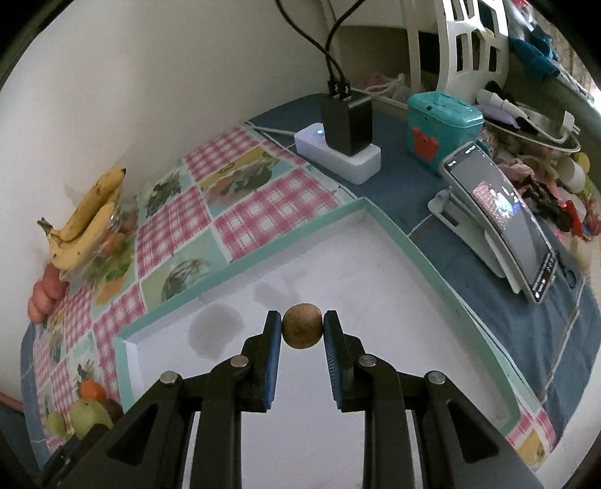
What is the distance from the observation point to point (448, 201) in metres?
0.20

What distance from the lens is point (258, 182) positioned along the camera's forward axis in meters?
0.27

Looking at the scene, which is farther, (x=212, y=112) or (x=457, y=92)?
(x=212, y=112)

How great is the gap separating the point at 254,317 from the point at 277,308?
0.071 feet

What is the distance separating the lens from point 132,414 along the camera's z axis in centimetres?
4.5

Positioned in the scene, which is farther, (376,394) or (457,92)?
(457,92)

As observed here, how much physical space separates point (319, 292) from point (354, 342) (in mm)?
98

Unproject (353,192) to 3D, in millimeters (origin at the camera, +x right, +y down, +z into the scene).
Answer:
(59, -73, 241)

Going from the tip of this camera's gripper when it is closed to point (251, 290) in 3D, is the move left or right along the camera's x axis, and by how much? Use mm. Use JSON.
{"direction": "left", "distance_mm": 44}

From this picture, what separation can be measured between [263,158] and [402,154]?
194 mm

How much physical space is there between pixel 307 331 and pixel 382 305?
8.3 cm

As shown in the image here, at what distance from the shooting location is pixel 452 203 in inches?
7.68

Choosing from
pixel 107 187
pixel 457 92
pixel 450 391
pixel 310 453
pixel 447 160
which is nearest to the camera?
pixel 450 391

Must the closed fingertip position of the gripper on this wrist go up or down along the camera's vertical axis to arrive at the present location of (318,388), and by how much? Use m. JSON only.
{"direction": "down", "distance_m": 0.058}

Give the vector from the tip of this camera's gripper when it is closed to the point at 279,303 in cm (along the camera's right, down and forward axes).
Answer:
(-1.8, 0.1, 6.2)

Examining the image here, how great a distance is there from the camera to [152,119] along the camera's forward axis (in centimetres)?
30.2

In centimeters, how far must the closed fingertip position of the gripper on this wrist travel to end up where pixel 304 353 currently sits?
5.1

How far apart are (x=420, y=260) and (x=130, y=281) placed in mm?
326

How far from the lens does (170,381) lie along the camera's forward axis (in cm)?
6.3

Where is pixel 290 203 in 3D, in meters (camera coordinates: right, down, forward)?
(-0.009, -0.058, 0.238)

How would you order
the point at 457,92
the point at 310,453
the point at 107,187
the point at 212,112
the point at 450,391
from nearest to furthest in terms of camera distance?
the point at 450,391 → the point at 310,453 → the point at 457,92 → the point at 107,187 → the point at 212,112

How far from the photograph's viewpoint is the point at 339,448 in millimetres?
122

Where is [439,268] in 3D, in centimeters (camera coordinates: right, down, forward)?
(12.2, 0.8, 17.5)

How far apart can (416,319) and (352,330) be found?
2.02 inches

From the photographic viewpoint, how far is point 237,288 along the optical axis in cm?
20.6

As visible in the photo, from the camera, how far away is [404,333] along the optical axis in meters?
0.16
